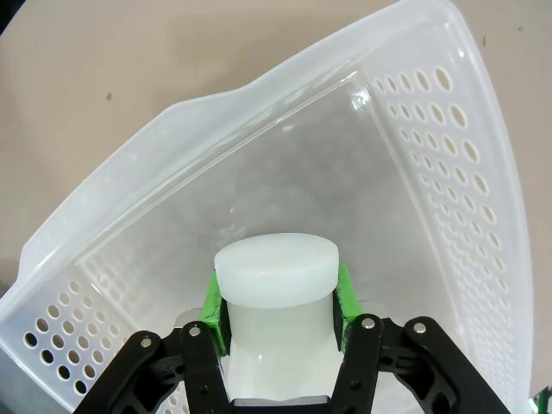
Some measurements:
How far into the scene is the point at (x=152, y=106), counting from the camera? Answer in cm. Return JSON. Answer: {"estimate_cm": 13.3}
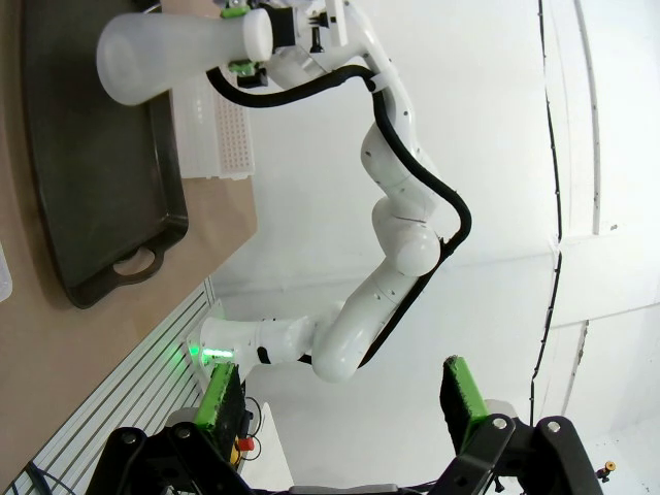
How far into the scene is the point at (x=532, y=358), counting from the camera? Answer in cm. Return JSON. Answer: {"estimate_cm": 188.8}
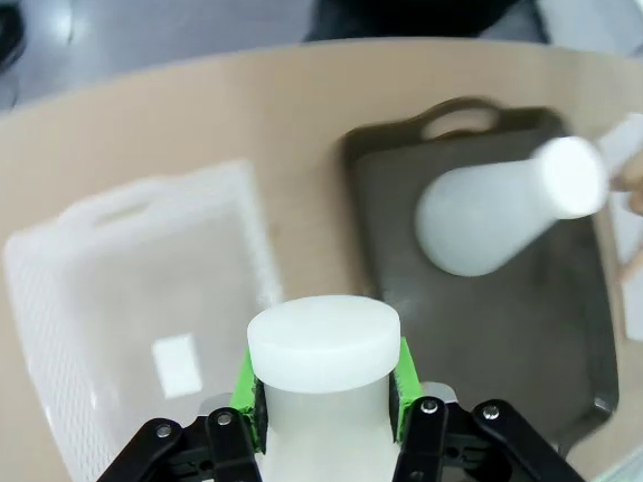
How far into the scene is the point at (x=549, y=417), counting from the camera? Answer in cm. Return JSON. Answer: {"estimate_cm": 37.9}
